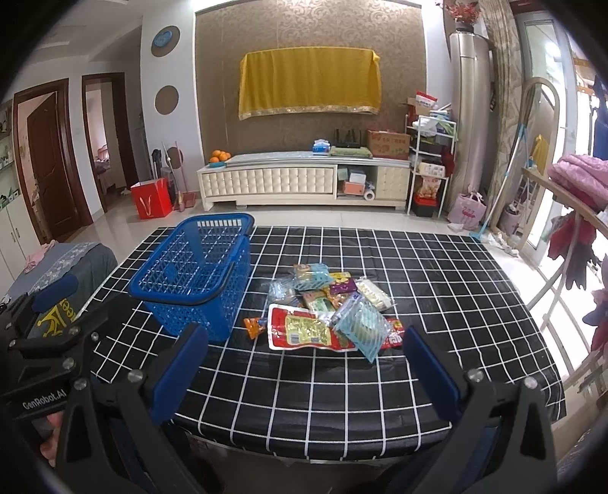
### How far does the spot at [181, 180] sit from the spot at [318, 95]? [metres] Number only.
1.56

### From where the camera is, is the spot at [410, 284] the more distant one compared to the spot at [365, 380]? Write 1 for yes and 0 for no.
1

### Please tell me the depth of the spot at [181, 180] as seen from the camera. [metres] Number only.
2.05

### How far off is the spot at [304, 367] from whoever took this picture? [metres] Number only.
0.33

